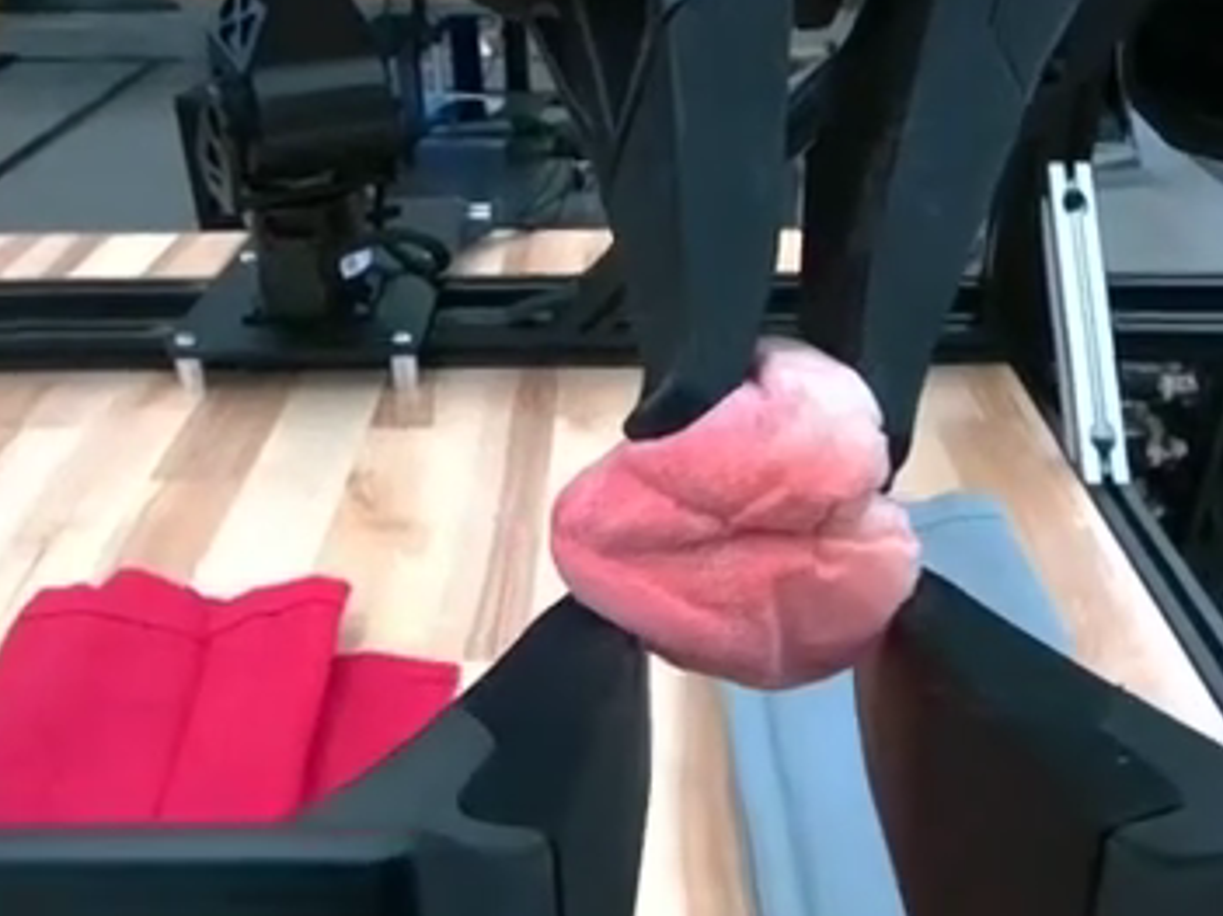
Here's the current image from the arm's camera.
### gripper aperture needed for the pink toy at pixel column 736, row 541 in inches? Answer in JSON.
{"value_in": 1.0}

